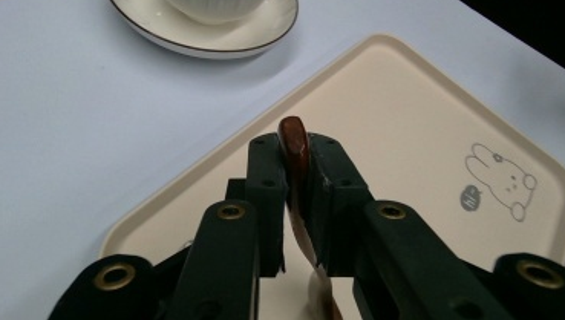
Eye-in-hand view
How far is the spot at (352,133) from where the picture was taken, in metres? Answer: 0.308 m
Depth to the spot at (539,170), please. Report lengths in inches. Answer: 14.2 in
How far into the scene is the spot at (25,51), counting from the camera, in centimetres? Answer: 25.4 cm
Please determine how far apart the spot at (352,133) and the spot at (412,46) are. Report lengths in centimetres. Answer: 18.0 cm
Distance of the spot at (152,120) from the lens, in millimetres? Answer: 258 mm
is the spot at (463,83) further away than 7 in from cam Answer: yep
